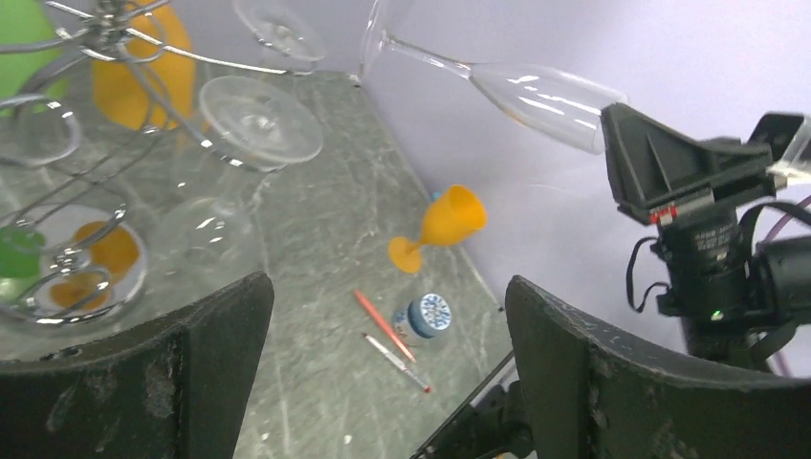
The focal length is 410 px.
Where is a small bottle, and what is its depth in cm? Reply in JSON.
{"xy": [421, 322], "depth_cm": 60.8}
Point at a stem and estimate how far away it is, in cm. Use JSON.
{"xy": [401, 47], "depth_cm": 90.9}
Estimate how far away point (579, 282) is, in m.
0.77
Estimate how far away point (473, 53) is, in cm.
79.7
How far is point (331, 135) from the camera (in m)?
0.80
